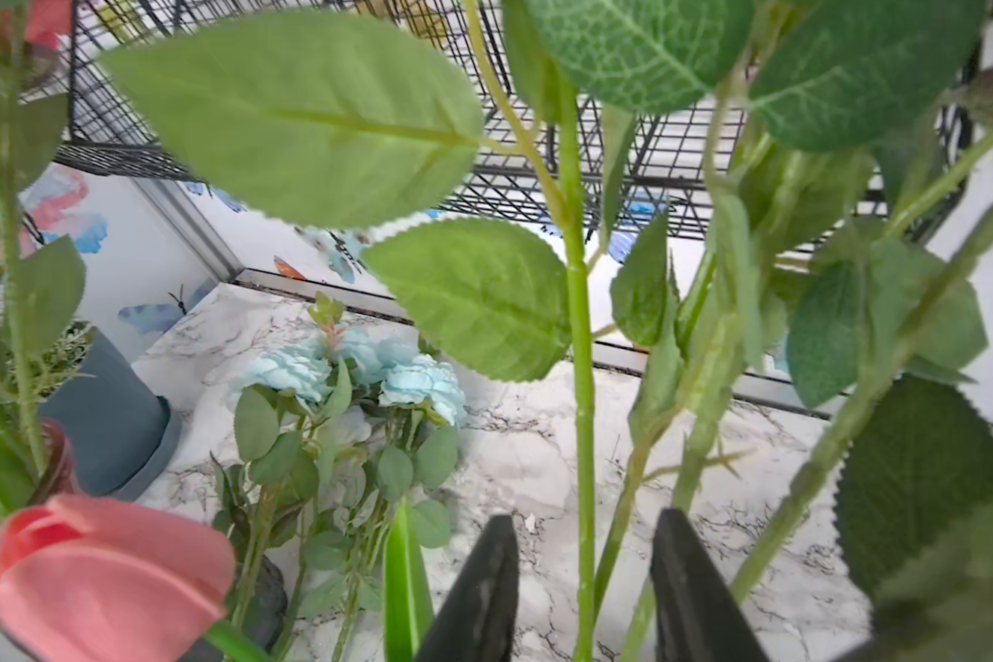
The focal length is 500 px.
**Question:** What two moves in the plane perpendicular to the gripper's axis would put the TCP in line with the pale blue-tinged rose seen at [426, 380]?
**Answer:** You'd move 130 millimeters to the left and 199 millimeters down.

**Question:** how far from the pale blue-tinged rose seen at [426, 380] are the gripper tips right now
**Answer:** It's 372 millimeters.

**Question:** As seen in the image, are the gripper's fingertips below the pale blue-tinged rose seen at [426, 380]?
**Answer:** Yes.

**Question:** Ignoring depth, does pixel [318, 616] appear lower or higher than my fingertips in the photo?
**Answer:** Pixel [318, 616] is lower in the photo.

